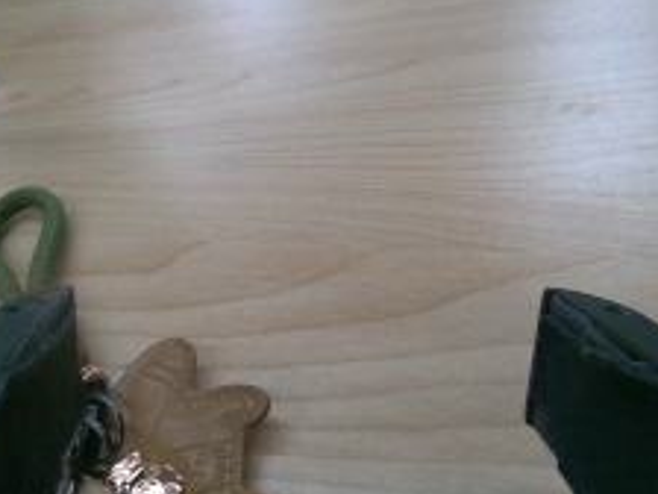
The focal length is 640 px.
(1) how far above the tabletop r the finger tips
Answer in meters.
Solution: 0.037
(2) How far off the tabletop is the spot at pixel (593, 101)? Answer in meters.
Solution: 0.000
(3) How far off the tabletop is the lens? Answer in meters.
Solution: 0.122
